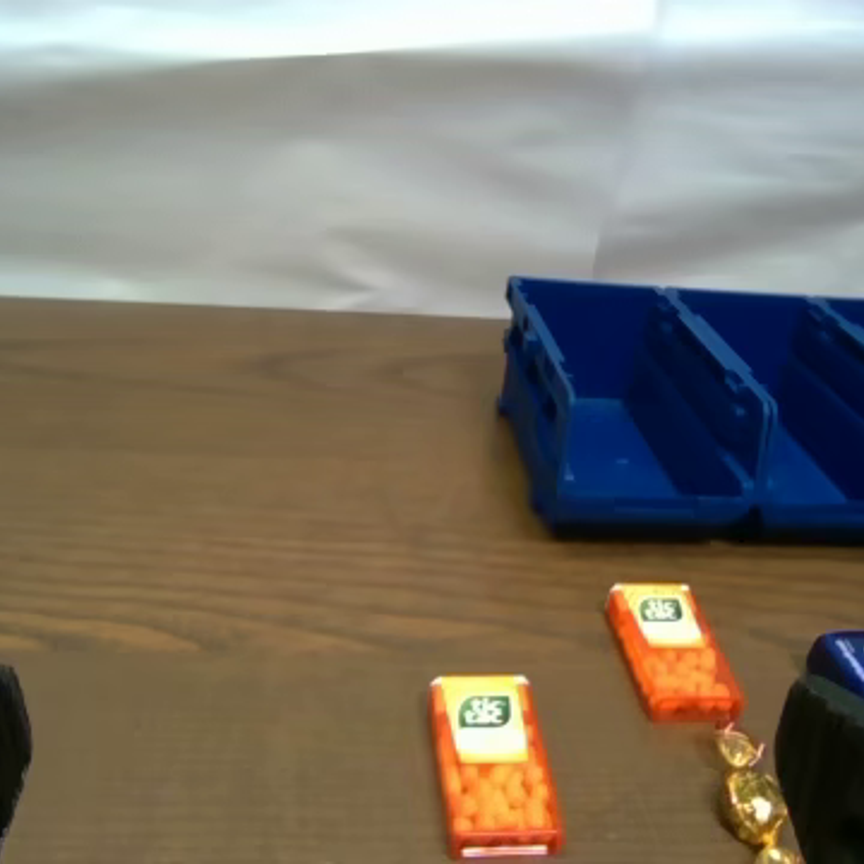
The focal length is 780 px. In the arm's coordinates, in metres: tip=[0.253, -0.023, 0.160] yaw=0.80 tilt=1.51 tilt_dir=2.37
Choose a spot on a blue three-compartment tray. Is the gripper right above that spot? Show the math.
Blue three-compartment tray: pixel (716, 409)
Spot straight below the gripper: below the image
Gap right in the image ≈ 0.161 m
Gap up in the image ≈ 0.301 m
Image right, in the arm's axes = (cos(yaw), sin(yaw)) = (cos(0.80), sin(0.80)) = (0.697, 0.717)
Image up, in the arm's axes = (-sin(yaw), cos(yaw)) = (-0.717, 0.697)
Move = gap right × image right + gap up × image up = 0.161 × (0.697, 0.717) + 0.301 × (-0.717, 0.697) = (-0.104, 0.325) m
Target = tip + move = (0.253, -0.023) + (-0.104, 0.325) = (0.149, 0.302) m
Distance to move = √((-0.104)² + 0.325²) = 0.341 m
Lined up (within 0.02 m)? 0.341 ≥ 0.02, so no
